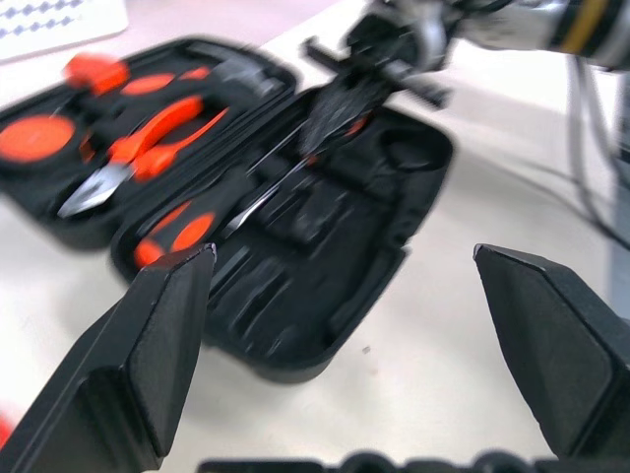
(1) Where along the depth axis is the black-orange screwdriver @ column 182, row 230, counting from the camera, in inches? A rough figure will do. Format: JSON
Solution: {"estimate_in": 9}
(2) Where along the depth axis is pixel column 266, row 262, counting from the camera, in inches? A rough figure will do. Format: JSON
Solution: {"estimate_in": 9}
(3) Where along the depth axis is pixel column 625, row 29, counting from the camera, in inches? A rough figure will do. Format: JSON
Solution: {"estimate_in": 10}
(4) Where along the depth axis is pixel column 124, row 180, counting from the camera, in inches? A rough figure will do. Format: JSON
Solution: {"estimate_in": 9}
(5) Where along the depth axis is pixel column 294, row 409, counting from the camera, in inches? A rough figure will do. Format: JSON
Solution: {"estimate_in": 7}
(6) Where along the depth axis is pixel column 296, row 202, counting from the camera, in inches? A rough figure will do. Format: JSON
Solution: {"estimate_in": 10}
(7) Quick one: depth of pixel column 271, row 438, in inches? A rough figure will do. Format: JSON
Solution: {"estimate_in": 7}
